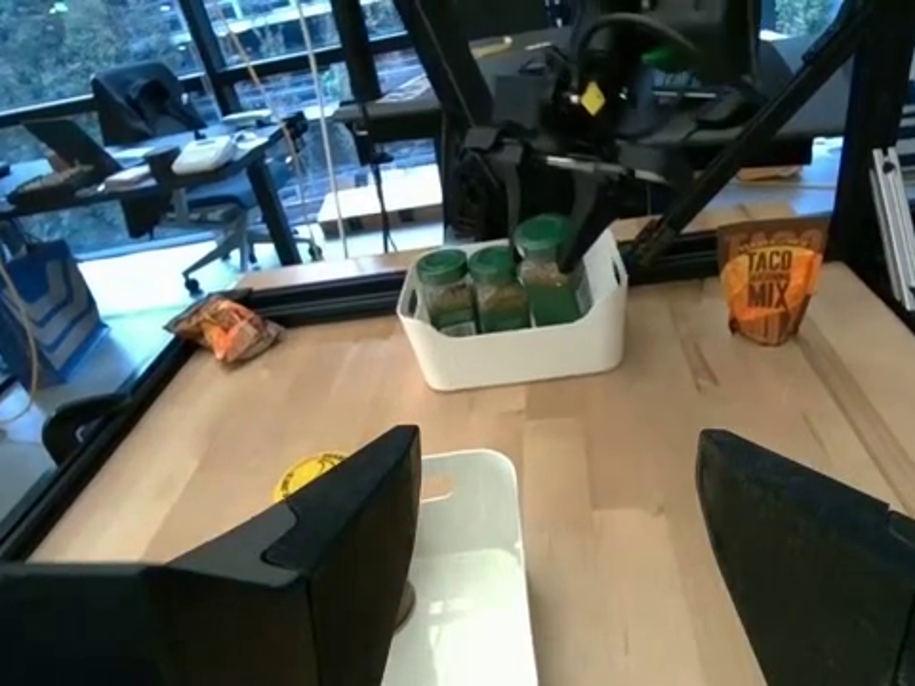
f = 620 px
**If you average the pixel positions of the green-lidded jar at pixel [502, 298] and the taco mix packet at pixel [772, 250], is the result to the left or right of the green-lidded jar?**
right

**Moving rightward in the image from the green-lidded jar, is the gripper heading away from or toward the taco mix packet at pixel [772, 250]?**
toward

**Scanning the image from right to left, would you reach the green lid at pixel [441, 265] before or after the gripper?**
after

